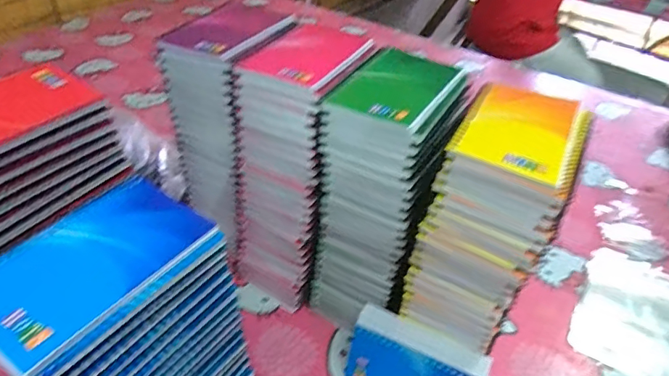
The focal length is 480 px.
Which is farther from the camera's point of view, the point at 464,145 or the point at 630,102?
the point at 630,102

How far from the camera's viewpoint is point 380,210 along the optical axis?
436 mm

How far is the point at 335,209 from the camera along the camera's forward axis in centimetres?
46.9

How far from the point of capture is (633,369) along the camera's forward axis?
54.5 centimetres

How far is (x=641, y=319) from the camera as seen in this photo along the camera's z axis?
604mm

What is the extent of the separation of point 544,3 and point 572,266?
1.361m

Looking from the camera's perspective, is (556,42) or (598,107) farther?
(556,42)

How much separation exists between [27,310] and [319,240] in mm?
290

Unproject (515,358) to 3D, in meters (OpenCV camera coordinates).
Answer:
(0.206, 0.193, 0.547)

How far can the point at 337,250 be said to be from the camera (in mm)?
501

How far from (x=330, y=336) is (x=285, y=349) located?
2.12 inches

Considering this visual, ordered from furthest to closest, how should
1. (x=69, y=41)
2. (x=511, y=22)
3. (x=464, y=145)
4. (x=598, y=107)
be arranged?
(x=511, y=22)
(x=69, y=41)
(x=598, y=107)
(x=464, y=145)

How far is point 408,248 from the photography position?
45.0 centimetres

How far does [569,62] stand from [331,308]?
1663 millimetres

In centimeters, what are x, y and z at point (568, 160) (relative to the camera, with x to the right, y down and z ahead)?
(17.6, -2.1, 36.2)

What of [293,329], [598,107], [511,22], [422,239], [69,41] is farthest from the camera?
[511,22]

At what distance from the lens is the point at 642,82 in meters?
2.065

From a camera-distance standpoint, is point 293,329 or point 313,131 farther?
point 293,329

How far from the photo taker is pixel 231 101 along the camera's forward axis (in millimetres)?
467

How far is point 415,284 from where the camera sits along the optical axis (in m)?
0.451

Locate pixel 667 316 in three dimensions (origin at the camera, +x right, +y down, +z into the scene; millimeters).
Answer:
(423, 162, 610)

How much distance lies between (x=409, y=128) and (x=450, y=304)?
0.576 ft

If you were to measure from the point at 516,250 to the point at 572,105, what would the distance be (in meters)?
0.141
